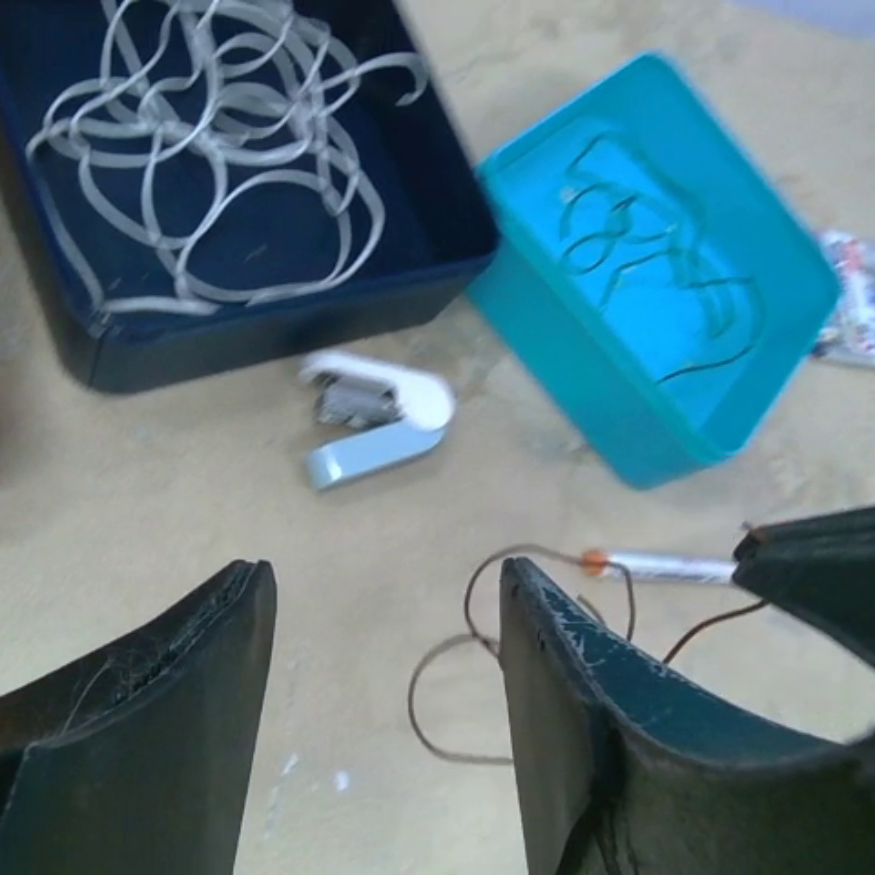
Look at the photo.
> If this image were projected onto a see-through screen, is the navy tray seen at 24,44 on the left or right for viewers behind the screen?
Right.
> Which thirds line could the navy tray seen at 24,44 reach without crossing the centre of the frame: right or left?
Left.
